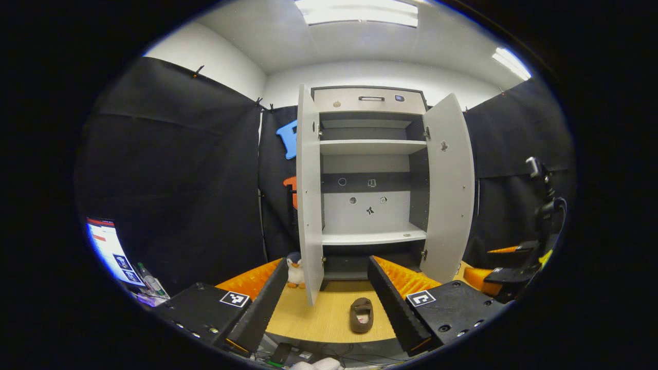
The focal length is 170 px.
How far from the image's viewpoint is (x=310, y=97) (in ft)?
1.627

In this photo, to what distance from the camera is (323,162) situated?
3.036ft

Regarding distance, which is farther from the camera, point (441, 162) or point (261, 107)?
point (261, 107)

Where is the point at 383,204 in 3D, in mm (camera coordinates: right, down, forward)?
(316, 107, 902)

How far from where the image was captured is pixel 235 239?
1002 mm

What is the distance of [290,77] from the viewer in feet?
5.857

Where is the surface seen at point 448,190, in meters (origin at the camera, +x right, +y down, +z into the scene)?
(0.422, 0.012, 0.468)

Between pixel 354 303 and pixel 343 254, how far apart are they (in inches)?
16.95

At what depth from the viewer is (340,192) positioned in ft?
3.026

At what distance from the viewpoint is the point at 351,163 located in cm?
91.6

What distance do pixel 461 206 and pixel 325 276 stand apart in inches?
25.58

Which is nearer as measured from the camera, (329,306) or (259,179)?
(329,306)

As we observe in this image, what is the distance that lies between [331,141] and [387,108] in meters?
0.321

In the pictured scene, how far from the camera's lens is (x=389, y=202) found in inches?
35.39

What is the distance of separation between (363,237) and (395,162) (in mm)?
520

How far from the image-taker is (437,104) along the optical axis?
453 mm

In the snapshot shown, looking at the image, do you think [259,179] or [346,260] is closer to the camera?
[346,260]

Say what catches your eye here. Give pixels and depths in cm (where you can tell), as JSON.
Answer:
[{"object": "brown shoe", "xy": [361, 314]}, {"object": "small penguin toy", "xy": [294, 271], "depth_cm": 66.1}, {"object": "shoe cabinet", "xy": [371, 180], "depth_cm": 90.7}]
